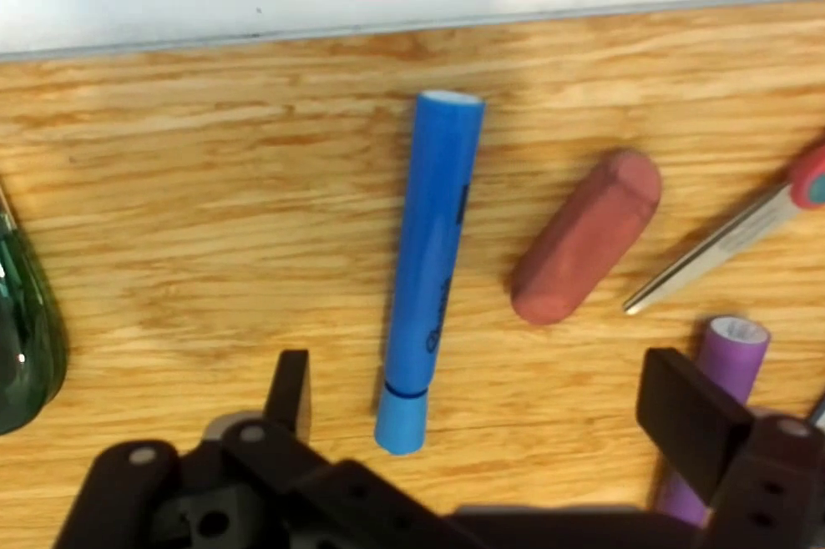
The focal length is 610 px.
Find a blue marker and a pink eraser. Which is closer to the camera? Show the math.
Blue marker: at (450, 111), depth: about 15.3 cm
Pink eraser: at (602, 218), depth: about 17.4 cm
Compare the depths: 15.3 < 17.4
Closer to the camera: blue marker
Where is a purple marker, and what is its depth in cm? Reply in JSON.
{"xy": [736, 340], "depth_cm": 19.4}
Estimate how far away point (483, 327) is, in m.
0.204
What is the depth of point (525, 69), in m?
0.165
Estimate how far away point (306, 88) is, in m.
0.166
